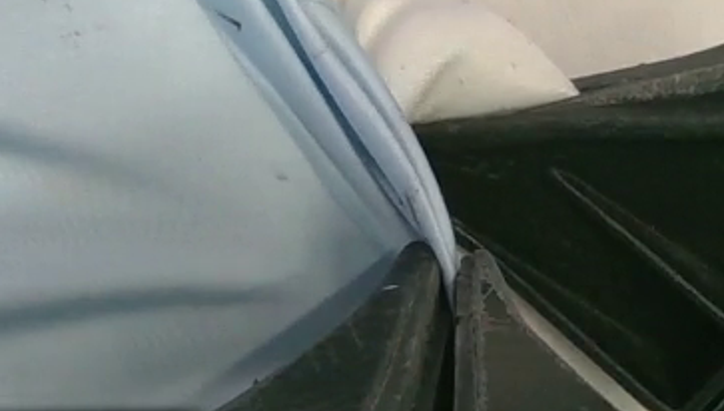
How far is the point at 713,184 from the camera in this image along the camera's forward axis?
0.467ft

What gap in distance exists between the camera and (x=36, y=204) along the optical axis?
0.635ft

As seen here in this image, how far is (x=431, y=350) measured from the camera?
11.0cm

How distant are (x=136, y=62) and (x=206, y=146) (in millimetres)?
22

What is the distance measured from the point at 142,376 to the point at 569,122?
0.107 metres

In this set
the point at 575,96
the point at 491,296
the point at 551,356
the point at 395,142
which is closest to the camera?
the point at 551,356

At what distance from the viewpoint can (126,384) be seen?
19.6 centimetres

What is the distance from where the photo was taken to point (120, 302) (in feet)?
0.639

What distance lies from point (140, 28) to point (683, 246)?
0.378 ft

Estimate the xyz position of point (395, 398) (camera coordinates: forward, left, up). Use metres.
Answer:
(0.086, -0.004, -0.019)

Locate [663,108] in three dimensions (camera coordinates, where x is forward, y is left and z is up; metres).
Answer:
(0.149, -0.054, 0.017)

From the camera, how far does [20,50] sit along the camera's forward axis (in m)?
0.187

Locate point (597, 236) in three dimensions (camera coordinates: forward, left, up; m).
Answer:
(0.154, -0.043, -0.006)

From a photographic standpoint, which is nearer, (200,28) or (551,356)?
(551,356)

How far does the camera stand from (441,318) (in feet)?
0.399

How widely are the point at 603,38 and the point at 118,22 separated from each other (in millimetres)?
275

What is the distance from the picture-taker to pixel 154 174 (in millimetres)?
189

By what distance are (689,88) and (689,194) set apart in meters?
0.021

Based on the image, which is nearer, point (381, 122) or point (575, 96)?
point (381, 122)

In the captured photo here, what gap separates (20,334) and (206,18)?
0.079 metres

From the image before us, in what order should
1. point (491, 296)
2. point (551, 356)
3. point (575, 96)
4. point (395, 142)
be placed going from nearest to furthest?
point (551, 356) < point (491, 296) < point (395, 142) < point (575, 96)

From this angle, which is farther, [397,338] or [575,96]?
[575,96]

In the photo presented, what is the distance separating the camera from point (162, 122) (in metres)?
0.186
